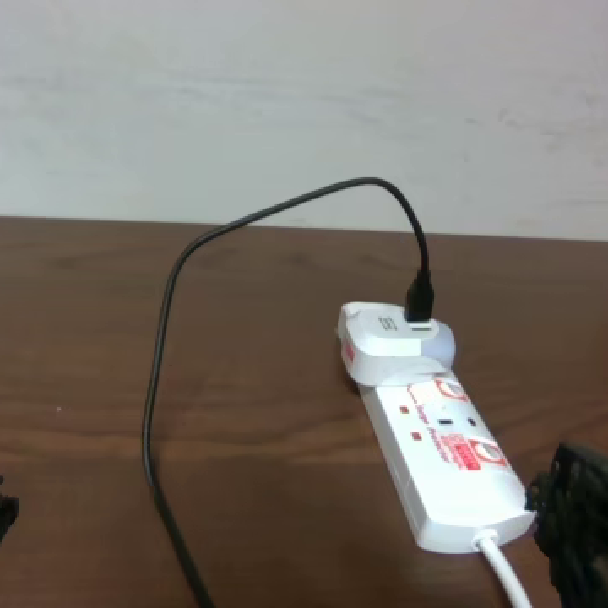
Prompt: Is the white adapter at (x=458, y=483) more than 3 cm in width?
Response: yes

